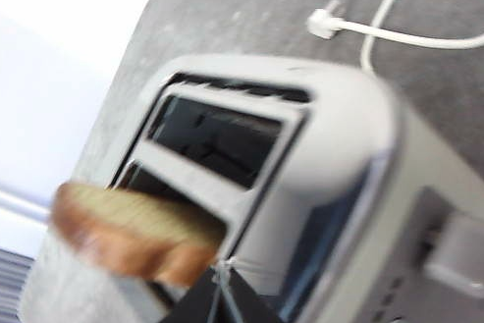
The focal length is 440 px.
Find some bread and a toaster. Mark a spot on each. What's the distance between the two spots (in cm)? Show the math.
Bread: at (130, 233), depth ≈ 20.4 cm
Toaster: at (365, 233), depth ≈ 16.3 cm
Difference across the image ≈ 9.6 cm
Depth difference = 20.4 − 16.3 = 4.1 cm
Distance = √(difference across the image² + depth difference²) = √(9.6² + 4.1²) = 10.4 cm
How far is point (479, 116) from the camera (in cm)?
33.5
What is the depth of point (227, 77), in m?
0.257
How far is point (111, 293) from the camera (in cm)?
64.1
